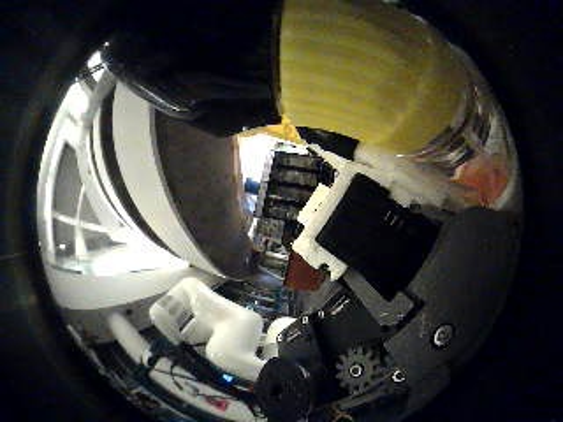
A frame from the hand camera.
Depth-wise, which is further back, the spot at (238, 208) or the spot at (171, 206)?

spot at (238, 208)

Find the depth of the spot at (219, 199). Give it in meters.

2.3

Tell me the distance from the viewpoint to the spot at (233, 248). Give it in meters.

3.2

